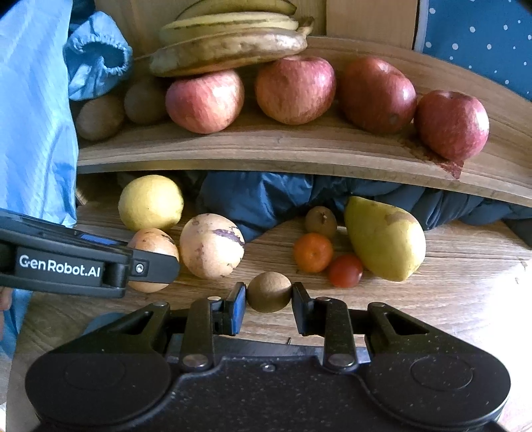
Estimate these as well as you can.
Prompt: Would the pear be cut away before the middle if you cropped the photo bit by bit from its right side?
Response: yes

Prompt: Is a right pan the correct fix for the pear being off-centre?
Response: yes

